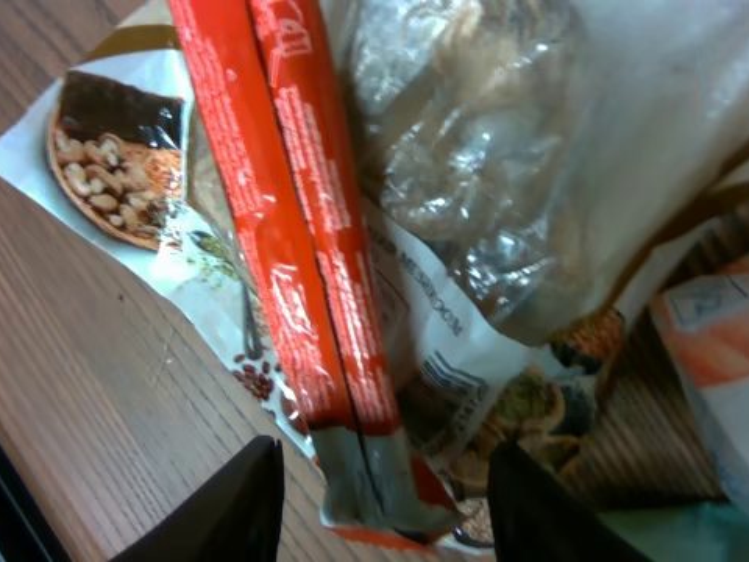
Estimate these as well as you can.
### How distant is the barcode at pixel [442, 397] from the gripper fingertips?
From the end effector fingertips to the barcode at pixel [442, 397] it is 0.6 in.

